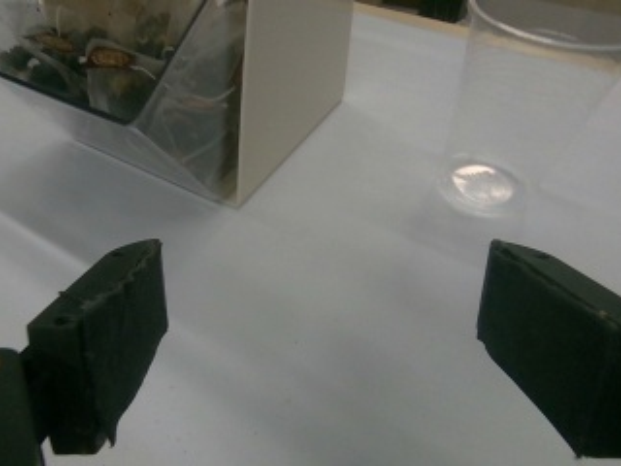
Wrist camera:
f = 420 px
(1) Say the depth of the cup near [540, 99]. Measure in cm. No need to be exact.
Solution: 17 cm.
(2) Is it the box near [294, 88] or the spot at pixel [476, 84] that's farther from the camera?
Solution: The box near [294, 88].
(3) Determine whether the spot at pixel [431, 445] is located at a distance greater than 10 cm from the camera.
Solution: Yes.
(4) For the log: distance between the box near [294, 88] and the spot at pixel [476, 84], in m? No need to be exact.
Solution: 0.09 m.
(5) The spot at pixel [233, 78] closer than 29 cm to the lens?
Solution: Yes.
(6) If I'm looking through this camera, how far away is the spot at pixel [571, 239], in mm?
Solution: 218 mm.
